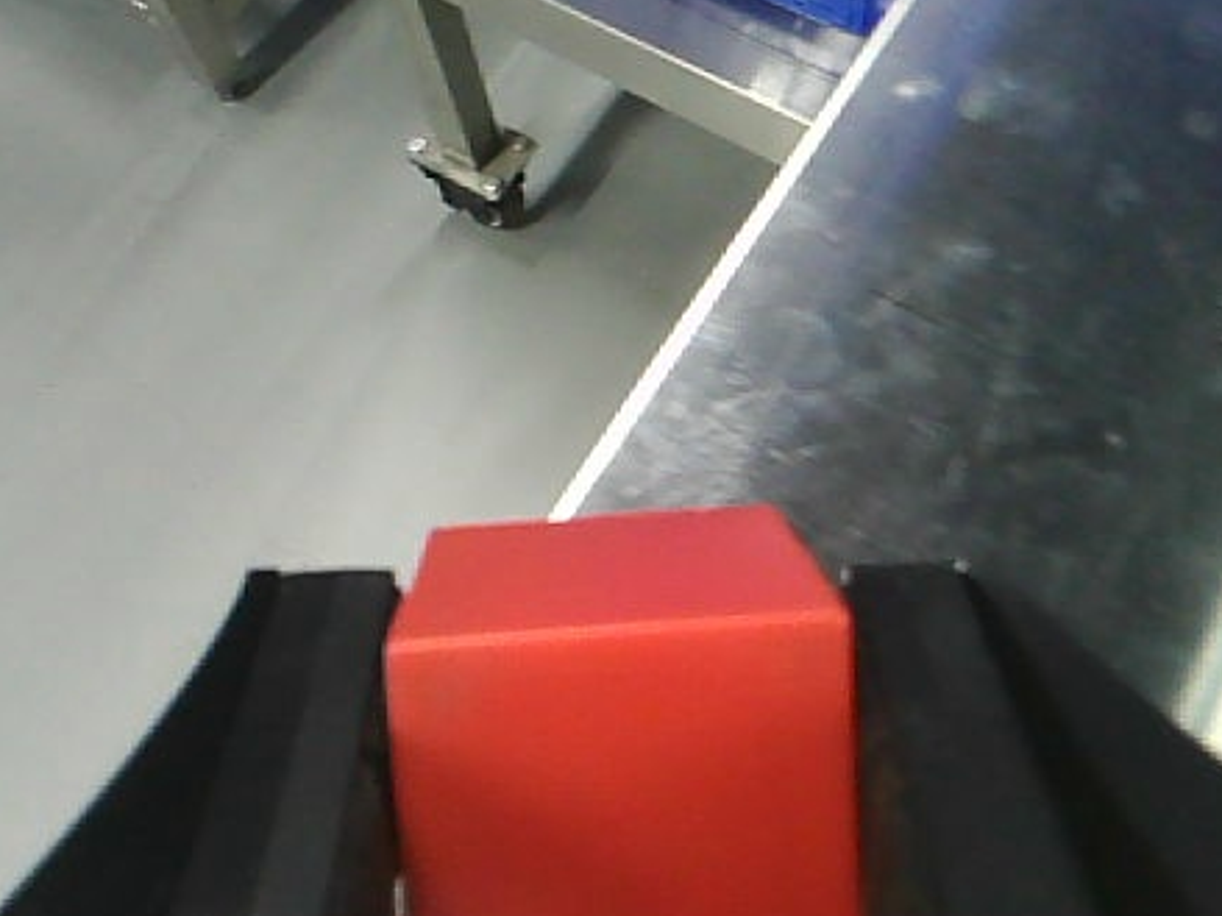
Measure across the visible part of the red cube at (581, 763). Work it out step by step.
Real size ≈ 3.4 cm
Edges: (394, 771), (853, 752)
Size in pixels = √((853 − 394)² + (771 − 752)²) = 459 px
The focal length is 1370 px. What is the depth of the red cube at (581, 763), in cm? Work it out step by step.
Distance = focal length × real size / size in pixels = 1370 × 3.4 / 459 = 10.1 cm
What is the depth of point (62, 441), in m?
1.191
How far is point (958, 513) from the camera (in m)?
0.268
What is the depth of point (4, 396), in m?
1.219
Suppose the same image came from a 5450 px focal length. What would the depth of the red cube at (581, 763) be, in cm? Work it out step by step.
Distance = focal length × real size / size in pixels = 5450 × 3.4 / 459 = 40.4 cm
